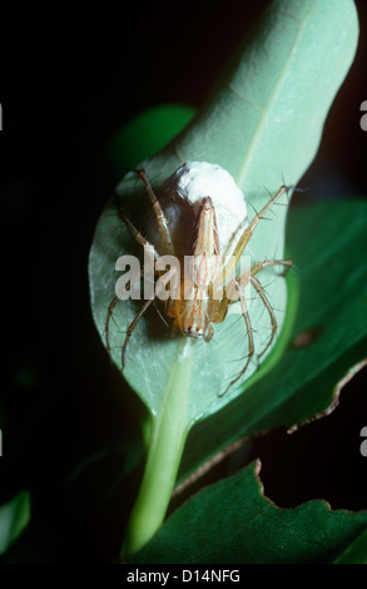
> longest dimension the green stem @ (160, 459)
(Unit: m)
about 0.013 m
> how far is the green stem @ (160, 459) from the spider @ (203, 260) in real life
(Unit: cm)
about 1.4 cm
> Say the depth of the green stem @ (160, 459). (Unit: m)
about 0.050 m
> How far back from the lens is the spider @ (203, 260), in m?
about 0.056 m
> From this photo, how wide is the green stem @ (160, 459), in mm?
about 2 mm
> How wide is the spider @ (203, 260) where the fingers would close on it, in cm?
about 1.3 cm
